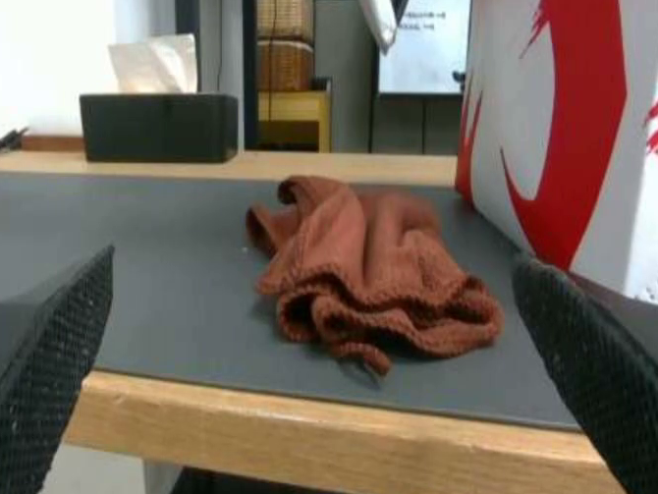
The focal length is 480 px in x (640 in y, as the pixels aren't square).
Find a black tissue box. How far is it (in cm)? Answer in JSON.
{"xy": [127, 128], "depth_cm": 73.3}
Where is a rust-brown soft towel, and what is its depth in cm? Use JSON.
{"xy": [362, 272], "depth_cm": 23.0}
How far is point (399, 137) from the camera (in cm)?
268.2
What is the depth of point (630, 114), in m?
0.212
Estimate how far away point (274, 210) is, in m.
0.453
